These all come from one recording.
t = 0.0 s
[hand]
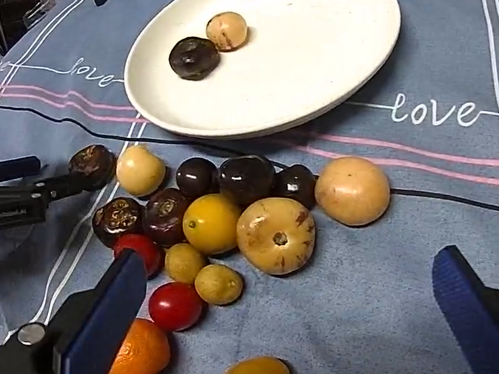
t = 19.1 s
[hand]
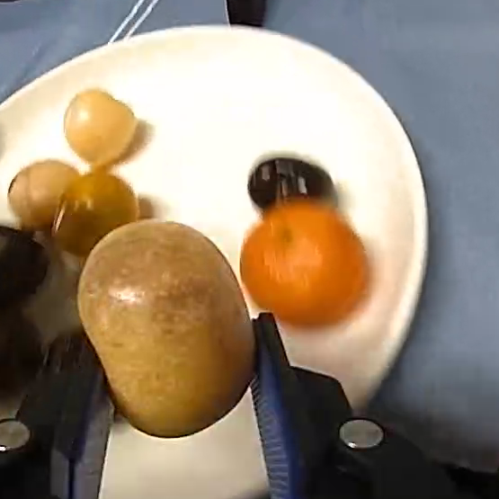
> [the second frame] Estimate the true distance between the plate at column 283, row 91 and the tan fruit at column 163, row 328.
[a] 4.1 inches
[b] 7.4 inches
b
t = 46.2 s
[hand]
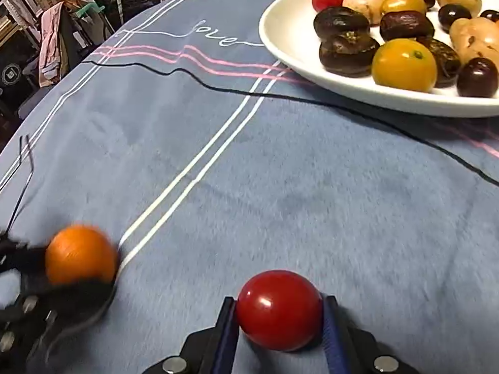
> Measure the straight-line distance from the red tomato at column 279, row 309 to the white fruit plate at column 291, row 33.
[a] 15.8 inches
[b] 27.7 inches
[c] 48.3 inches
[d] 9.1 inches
d
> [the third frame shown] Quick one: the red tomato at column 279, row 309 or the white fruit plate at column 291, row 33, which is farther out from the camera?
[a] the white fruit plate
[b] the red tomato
a
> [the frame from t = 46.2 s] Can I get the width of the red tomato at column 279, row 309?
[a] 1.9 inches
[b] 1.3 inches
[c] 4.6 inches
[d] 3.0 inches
b
